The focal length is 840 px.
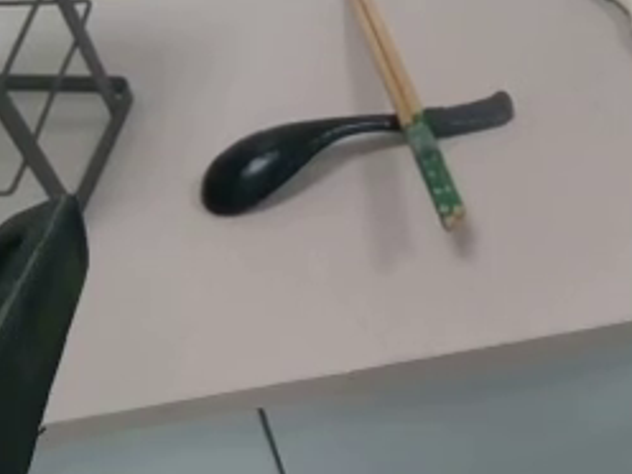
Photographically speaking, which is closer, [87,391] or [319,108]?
[87,391]

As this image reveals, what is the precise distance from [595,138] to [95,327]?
0.256m

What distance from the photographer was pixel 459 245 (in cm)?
37.5

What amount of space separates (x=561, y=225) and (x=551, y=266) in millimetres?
24

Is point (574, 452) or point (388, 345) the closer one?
point (388, 345)

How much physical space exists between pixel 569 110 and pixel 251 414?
22.3cm

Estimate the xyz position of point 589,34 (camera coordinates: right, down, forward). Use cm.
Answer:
(15.6, -11.6, 47.1)

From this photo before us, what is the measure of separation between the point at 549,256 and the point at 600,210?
3.9 centimetres

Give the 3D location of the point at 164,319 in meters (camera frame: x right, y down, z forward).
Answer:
(-0.066, 0.035, 0.362)

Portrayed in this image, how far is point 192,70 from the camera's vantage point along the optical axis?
47.8 cm

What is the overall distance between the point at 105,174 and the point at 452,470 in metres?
0.244

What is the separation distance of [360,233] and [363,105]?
91 mm

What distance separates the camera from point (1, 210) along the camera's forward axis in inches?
16.26

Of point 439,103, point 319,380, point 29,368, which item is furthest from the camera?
point 439,103

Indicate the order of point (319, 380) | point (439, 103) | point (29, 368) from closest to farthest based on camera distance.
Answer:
point (29, 368)
point (319, 380)
point (439, 103)

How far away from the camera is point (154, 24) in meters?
0.513

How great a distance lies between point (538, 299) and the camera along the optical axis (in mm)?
352

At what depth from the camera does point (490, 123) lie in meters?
0.422

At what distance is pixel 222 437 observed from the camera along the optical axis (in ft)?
1.248

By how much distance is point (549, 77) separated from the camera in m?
0.449

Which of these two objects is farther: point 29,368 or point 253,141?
point 253,141

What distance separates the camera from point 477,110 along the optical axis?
422 millimetres

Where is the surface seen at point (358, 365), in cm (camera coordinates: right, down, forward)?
(1.7, 5.2, 33.9)
